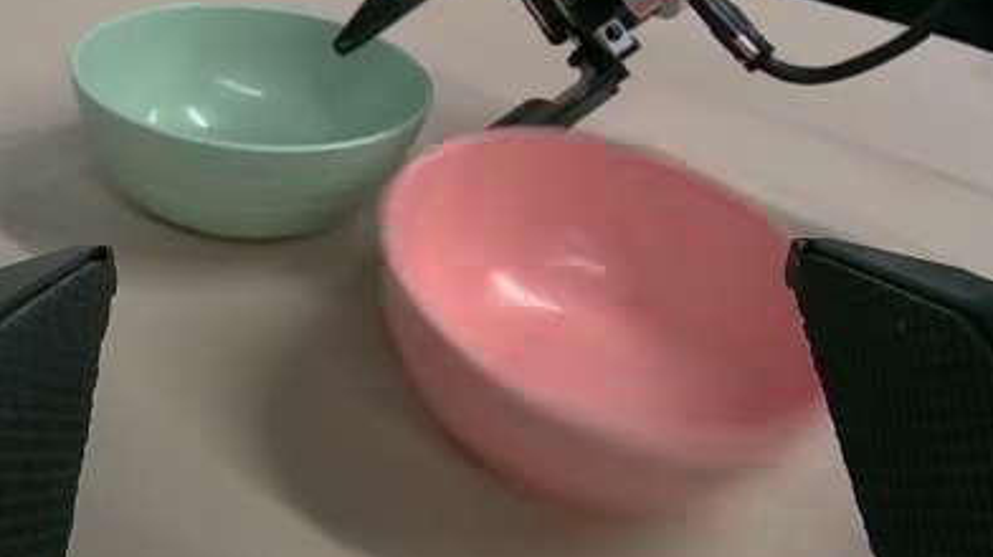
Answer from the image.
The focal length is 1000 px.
Q1. right or left: to end up in the horizontal centre of the frame, which way does the green bowl at (224, 115) move?
A1. right

Q2. Is the green bowl at (224, 115) narrow enough to fit in a gripper that opens to 30cm?
A2. yes

